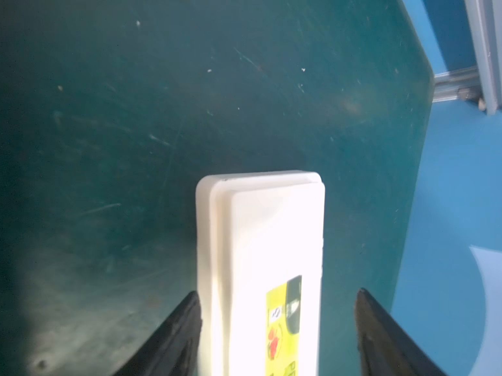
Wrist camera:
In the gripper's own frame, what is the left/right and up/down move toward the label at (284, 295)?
right by 0.7 centimeters, down by 2.7 centimeters
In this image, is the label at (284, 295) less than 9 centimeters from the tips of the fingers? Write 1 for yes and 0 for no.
1
